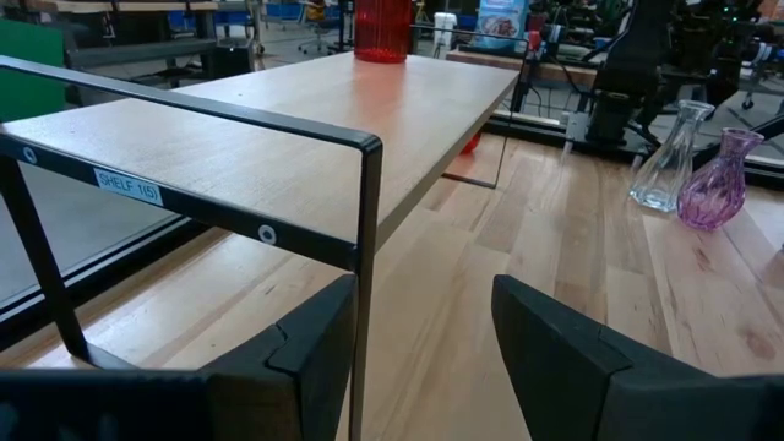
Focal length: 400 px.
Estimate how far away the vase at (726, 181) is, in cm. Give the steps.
Physical span ≈ 5.3 cm
Edge pixels: (704, 165), (743, 194)
Span in the image = √((743 - 704)² + (194 - 165)²) = 49 px
Depth = focal length · physical span / span in the image = 400 · 5.3 / 49 = 43.3 cm
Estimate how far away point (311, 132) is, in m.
0.110
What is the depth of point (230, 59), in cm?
335.0
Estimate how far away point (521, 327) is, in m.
0.088
